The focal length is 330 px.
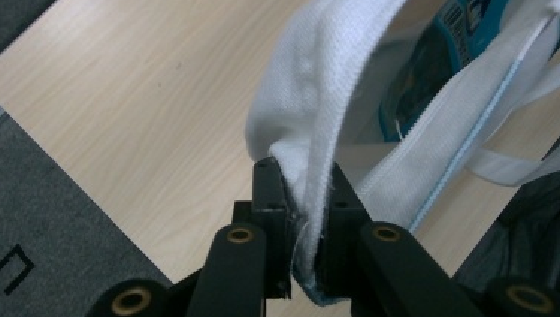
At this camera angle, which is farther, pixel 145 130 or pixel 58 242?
pixel 58 242

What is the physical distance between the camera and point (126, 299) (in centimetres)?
5.6

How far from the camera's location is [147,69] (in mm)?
403

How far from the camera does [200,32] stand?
409mm

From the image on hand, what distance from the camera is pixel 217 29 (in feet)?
1.339

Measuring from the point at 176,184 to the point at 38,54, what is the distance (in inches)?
10.38

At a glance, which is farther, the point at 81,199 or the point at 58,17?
the point at 81,199

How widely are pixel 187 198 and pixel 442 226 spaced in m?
0.282

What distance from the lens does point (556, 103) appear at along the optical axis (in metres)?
0.370

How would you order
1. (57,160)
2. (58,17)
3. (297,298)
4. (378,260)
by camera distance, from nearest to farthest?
(378,260)
(297,298)
(57,160)
(58,17)

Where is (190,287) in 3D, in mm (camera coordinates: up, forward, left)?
(-27, 66, 19)

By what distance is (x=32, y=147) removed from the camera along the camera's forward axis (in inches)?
44.66

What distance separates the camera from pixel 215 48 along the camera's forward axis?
0.403 meters

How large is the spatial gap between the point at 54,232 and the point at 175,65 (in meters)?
1.000

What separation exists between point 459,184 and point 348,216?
1.085 ft

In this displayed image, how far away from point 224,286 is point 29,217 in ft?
4.453

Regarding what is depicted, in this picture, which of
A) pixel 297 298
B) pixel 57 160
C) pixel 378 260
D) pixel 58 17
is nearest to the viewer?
pixel 378 260

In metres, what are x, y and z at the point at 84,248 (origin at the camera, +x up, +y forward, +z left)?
(-0.304, 1.057, 0.659)

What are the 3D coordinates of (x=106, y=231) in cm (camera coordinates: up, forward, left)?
(-24.4, 106.4, 58.4)

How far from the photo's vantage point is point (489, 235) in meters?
0.426

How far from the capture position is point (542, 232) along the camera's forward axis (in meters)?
0.415

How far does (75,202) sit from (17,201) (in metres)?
0.220

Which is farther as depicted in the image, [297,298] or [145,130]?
[145,130]
